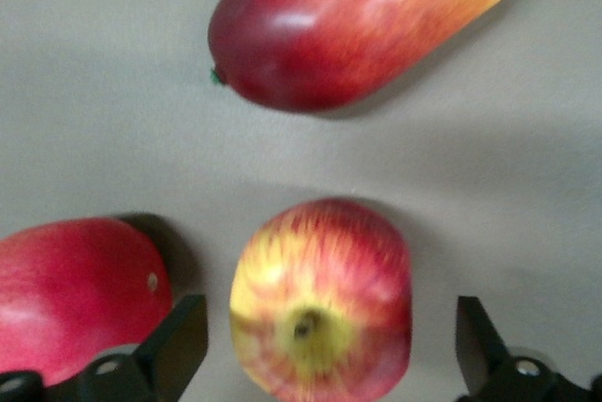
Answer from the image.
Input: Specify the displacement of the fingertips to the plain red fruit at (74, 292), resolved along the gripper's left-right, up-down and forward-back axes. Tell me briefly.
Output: Move the gripper 9.2 cm to the left, 1.4 cm up and 0.9 cm back.
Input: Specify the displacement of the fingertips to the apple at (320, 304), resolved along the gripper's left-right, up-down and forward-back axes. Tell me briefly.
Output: Move the gripper 0.1 cm to the left, 1.8 cm up and 2.6 cm back.
